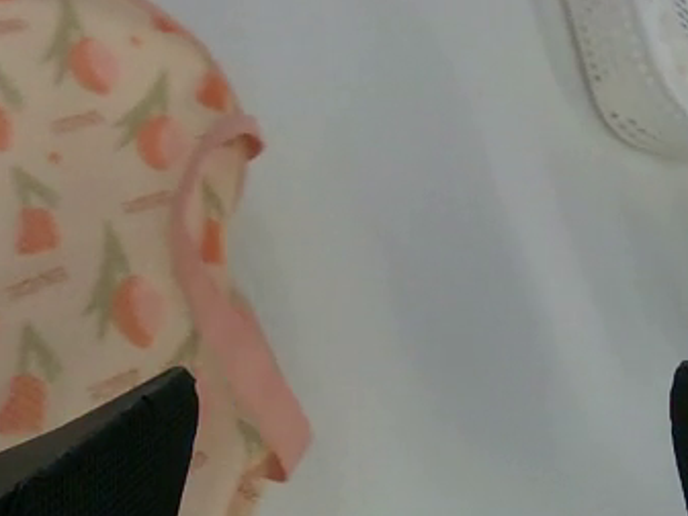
When the spot at [400, 60] and the spot at [269, 304] are compared by distance to the camera, the closer is the spot at [269, 304].
From where the picture was taken, the spot at [11, 138] is about 359 mm away.
Compared with the spot at [7, 117], the spot at [576, 488] is farther from the lens by 151 mm.
